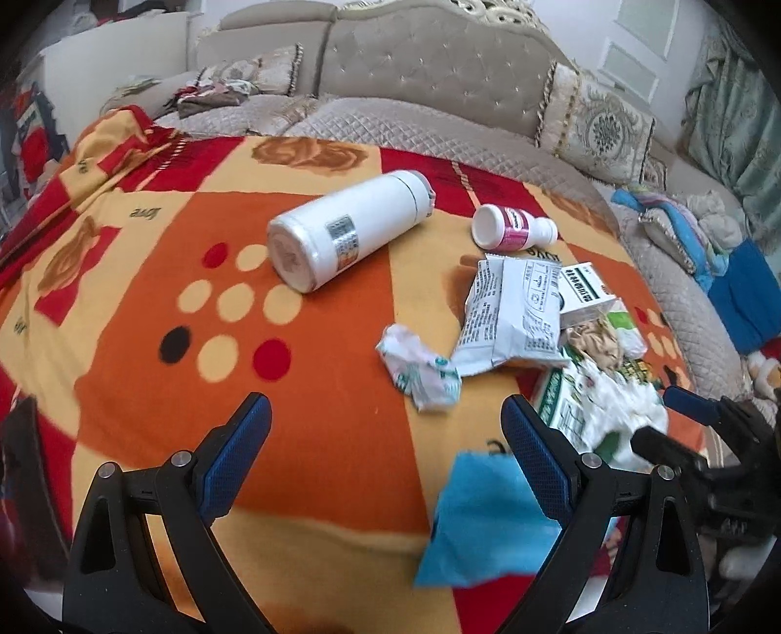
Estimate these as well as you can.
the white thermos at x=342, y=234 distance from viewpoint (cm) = 21.2
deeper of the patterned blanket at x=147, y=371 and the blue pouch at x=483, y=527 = patterned blanket
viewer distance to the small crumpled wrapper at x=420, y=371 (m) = 0.176
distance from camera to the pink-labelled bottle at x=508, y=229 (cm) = 28.0
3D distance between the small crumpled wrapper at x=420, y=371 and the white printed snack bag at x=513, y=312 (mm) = 78
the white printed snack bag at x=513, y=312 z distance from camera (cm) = 19.5
